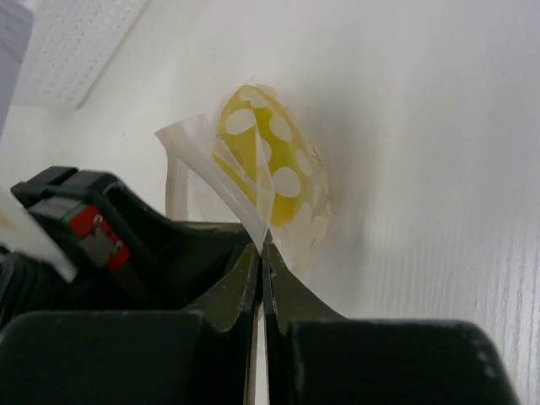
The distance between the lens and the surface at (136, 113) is 0.340 m.
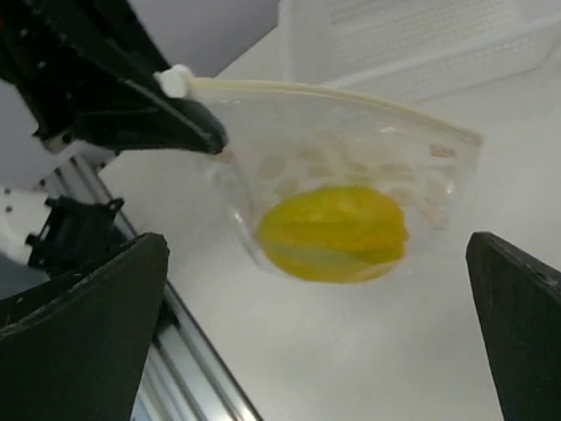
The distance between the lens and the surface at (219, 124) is 0.269 m.
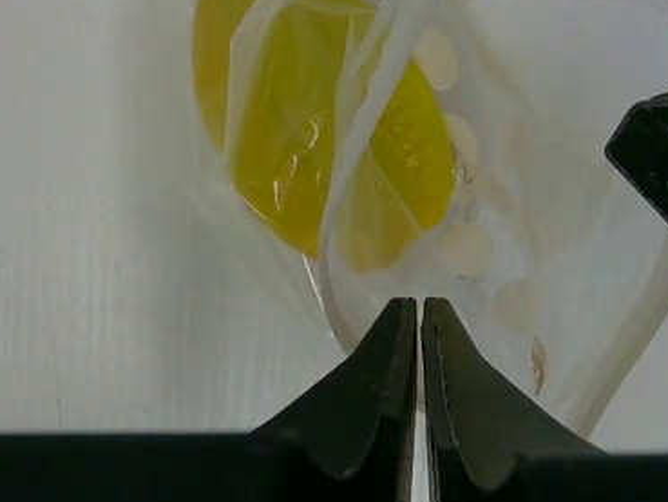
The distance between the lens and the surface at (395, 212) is 0.217 m.
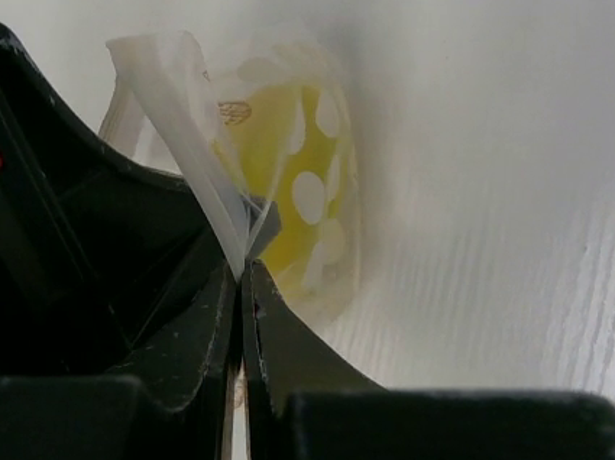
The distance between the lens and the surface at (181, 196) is 0.146 m.
